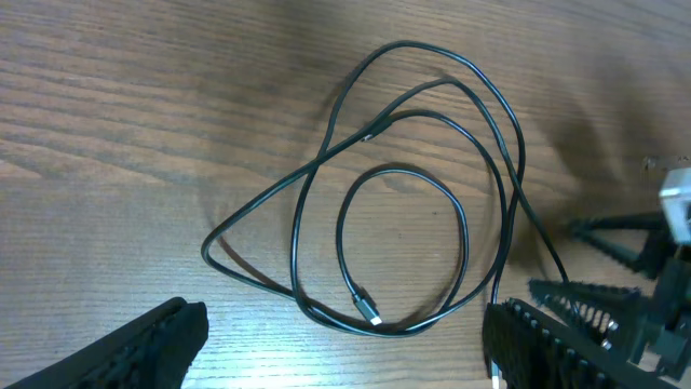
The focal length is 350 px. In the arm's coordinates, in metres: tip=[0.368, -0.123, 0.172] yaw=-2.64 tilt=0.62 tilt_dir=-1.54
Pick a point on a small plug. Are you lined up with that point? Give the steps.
Small plug: pixel (363, 302)
Going straight down, the gripper lands at: (274, 258)
Offset right in the image ≈ 0.069 m
Offset up in the image ≈ -0.034 m
Image right, in the arm's axes = (cos(yaw), sin(yaw)) = (cos(-2.64), sin(-2.64)) = (-0.877, -0.481)
Image up, in the arm's axes = (-sin(yaw), cos(yaw)) = (0.481, -0.877)
Move = offset right × image right + offset up × image up = 0.069 × (-0.877, -0.481) + (-0.034) × (0.481, -0.877) = (-0.077, -0.003) m
New position = tip + move = (0.368, -0.123) + (-0.077, -0.003) = (0.291, -0.126) m
Length of the move = √((-0.077)² + (-0.003)²) = 0.077 m
Lined up (within 0.02 m)? 0.077 ≥ 0.02, so no
